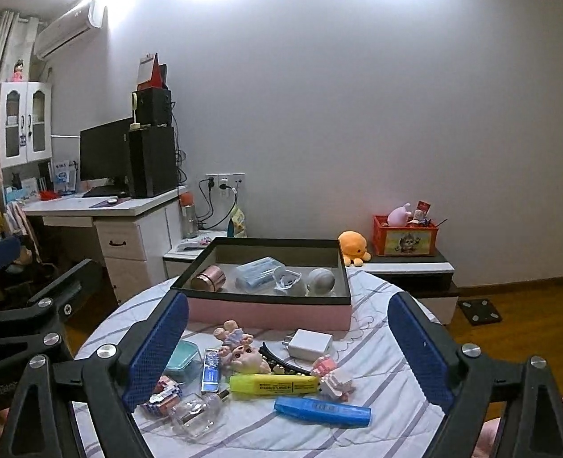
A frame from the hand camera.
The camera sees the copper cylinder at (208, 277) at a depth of forty-five centimetres.
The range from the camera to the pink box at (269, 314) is thirty-eight centimetres.
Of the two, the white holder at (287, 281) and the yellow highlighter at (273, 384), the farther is the white holder.
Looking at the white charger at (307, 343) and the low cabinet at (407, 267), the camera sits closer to the white charger.
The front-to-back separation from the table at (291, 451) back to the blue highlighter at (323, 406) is four centimetres.
